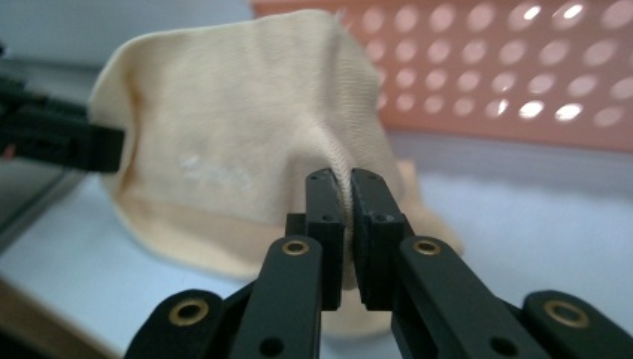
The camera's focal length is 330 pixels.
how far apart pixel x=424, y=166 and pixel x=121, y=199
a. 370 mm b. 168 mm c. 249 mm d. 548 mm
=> b
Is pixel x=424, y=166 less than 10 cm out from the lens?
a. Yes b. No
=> b
